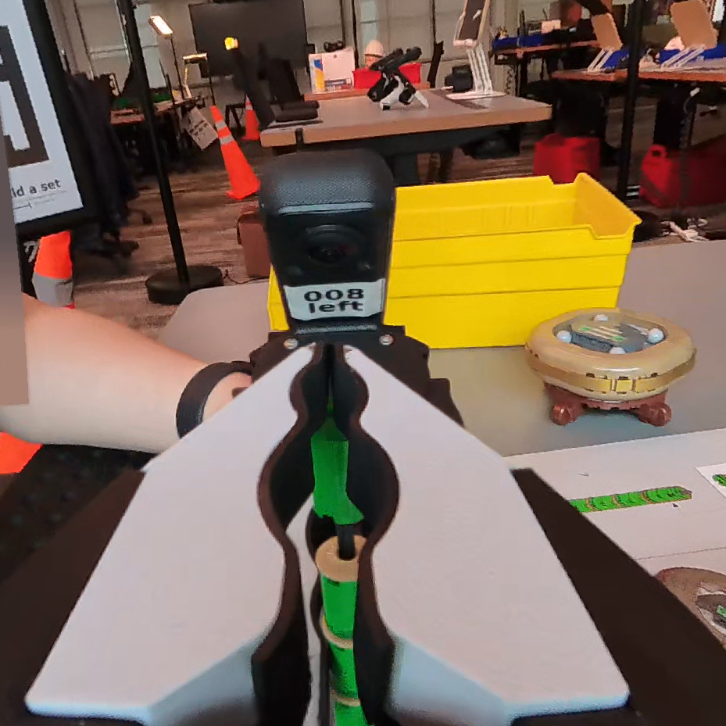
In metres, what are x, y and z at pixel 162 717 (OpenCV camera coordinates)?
(-0.020, 0.036, 0.060)

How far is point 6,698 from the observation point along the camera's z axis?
61 mm

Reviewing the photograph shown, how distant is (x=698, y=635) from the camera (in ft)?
0.232

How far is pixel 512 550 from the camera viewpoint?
0.081 metres

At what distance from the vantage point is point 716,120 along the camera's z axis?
438.8 cm

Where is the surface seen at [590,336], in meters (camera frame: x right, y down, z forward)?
(0.148, -0.014, 0.417)

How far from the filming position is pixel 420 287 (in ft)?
1.706

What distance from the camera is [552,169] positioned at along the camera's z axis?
4.632 metres

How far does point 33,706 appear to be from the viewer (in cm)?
6.1

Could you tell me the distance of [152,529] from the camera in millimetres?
83

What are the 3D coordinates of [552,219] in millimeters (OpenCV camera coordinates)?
(198, -144, 681)

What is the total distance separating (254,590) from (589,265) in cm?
47.4

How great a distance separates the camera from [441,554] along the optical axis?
0.265 feet
